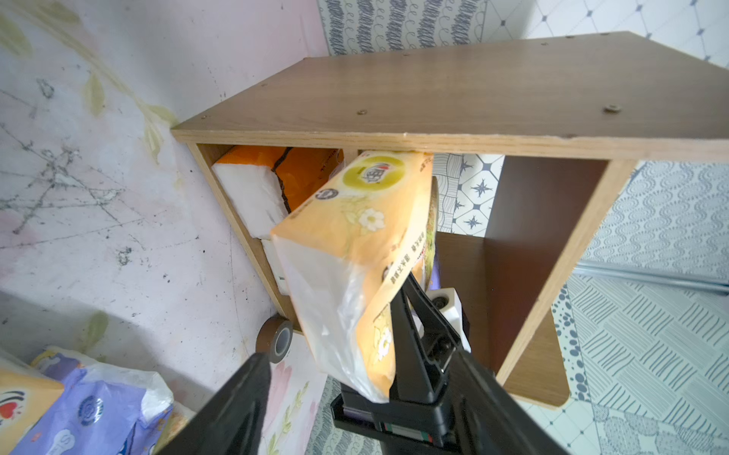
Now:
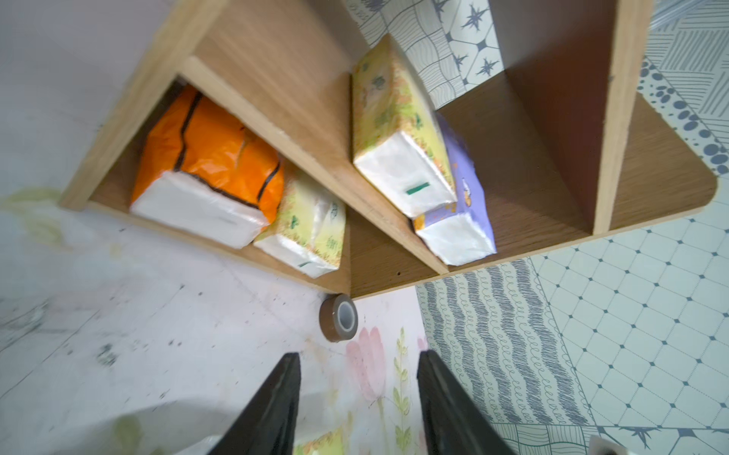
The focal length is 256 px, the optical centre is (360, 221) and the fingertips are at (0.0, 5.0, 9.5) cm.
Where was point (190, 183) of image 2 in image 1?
[270, 181]
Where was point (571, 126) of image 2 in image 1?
[507, 307]
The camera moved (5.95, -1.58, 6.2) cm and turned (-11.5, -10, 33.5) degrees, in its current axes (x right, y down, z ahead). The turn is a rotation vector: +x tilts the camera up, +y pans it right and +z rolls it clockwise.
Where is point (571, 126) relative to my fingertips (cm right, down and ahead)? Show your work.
Match in image 1: (507, 307)
Lens distortion: small, but non-square pixels can throw off triangulation
Estimated depth ≈ 18.9 cm
Right of the camera ≈ 15.7 cm
Down from the camera ≈ -6.6 cm
From the fingertips = (right, down, depth) - fingertips = (15.7, -6.6, 18.9) - (0.0, 5.0, 9.5) = (15.7, -11.6, 9.4) cm
If I closed now, would that point be between the fingertips? no
